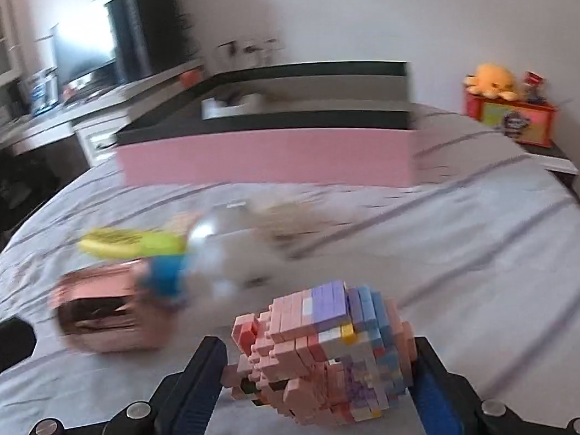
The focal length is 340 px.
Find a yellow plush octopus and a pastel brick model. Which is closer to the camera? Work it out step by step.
Yellow plush octopus: at (494, 82), depth: about 91.5 cm
Pastel brick model: at (329, 353), depth: about 8.7 cm
Compare the depths: 8.7 < 91.5
Closer: pastel brick model
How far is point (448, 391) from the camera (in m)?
0.08
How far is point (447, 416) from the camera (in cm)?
7.3
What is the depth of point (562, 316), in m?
0.14
